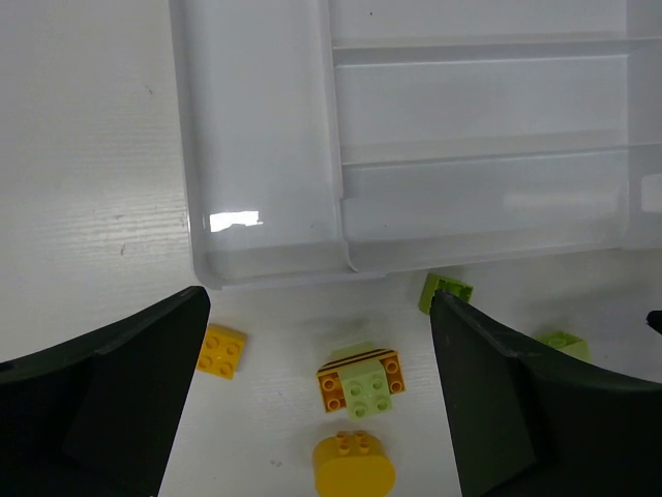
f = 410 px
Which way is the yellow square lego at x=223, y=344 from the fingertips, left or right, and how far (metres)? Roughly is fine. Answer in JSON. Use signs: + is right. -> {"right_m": -0.07}
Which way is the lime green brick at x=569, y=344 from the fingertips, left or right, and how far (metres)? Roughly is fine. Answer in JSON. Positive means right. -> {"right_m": 0.20}
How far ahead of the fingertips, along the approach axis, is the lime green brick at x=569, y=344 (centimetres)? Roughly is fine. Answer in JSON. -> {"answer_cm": 7}
